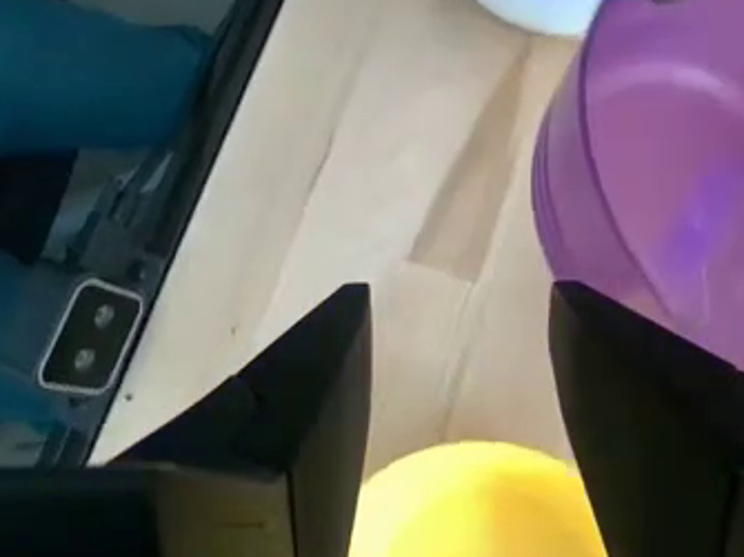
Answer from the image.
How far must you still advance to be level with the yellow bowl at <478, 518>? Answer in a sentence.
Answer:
The gripper's remaining advance to be level with the yellow bowl at <478, 518> is 11.5 cm.
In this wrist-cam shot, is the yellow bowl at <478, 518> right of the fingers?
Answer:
yes
